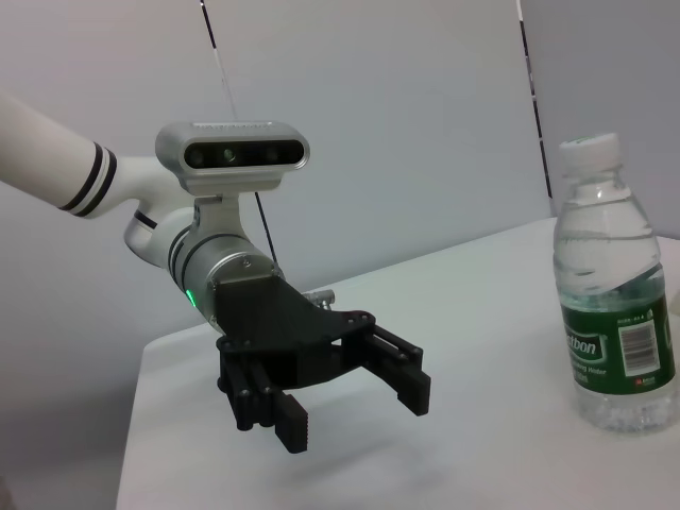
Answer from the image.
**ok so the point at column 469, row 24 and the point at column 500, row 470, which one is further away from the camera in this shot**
point at column 469, row 24

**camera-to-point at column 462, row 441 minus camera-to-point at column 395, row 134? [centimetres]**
-43.6

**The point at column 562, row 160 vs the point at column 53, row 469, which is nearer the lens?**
point at column 562, row 160

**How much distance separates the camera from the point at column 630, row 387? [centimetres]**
37.9

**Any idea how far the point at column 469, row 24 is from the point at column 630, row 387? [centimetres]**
60.4

